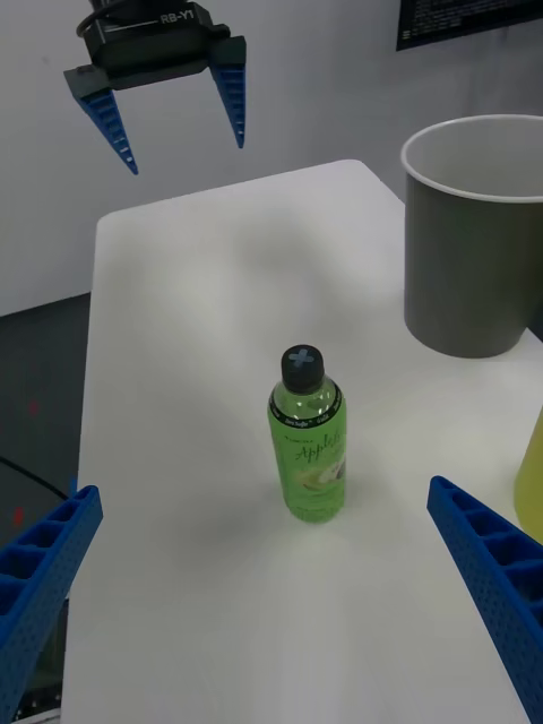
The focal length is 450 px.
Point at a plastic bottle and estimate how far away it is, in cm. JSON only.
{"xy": [308, 421], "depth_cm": 33.1}
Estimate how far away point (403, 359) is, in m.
0.585
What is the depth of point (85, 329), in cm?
189.4
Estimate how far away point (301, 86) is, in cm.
165.8
